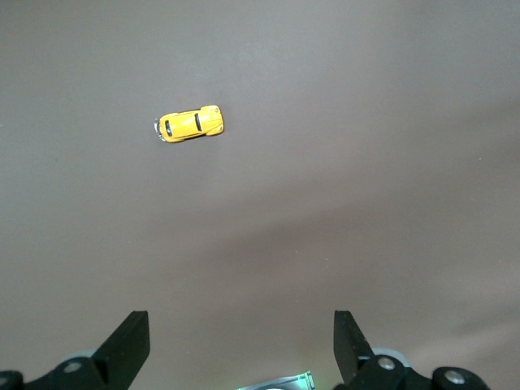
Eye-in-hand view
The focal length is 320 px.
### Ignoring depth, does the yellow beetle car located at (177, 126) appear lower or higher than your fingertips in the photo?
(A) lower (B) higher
B

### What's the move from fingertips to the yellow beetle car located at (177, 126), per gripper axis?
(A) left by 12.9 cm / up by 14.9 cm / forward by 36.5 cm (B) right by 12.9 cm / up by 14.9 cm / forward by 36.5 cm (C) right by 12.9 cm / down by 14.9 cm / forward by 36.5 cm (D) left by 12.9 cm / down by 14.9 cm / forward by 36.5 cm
A

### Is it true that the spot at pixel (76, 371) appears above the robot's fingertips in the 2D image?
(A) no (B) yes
A

